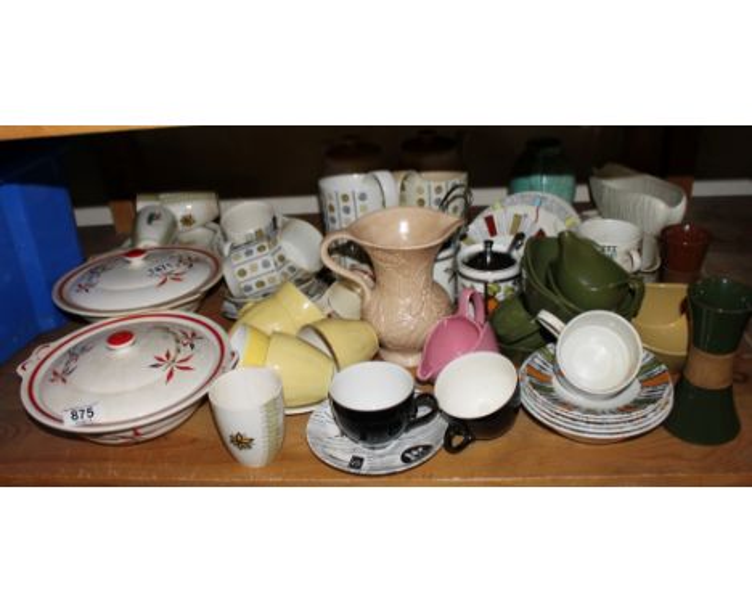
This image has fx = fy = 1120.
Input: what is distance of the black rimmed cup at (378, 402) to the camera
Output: 45.0 inches
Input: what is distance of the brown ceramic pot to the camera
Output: 46.9 inches
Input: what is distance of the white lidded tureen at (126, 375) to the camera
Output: 43.5 inches
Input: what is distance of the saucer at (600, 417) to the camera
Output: 43.2 inches
